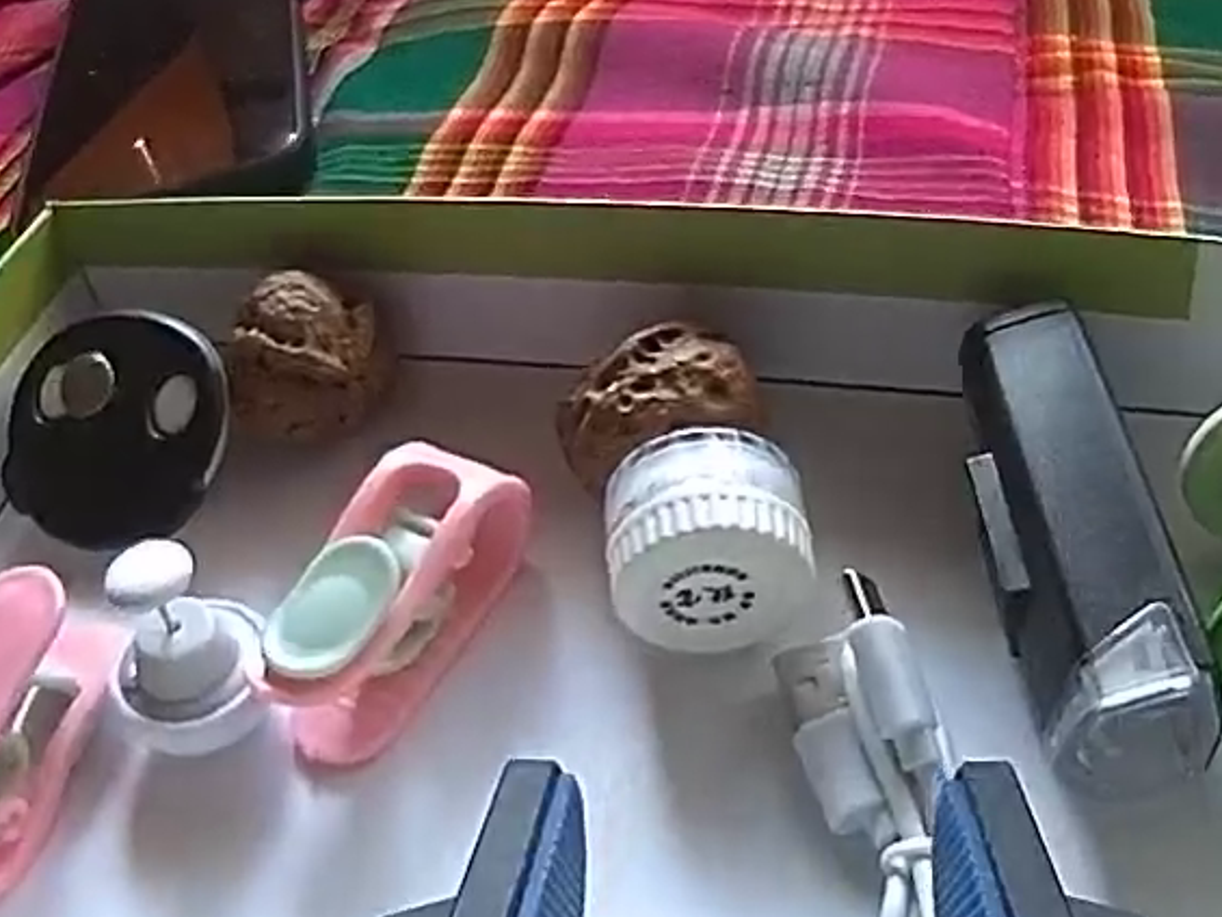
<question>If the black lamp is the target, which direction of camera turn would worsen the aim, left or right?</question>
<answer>left</answer>
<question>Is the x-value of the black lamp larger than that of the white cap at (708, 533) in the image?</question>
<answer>yes</answer>
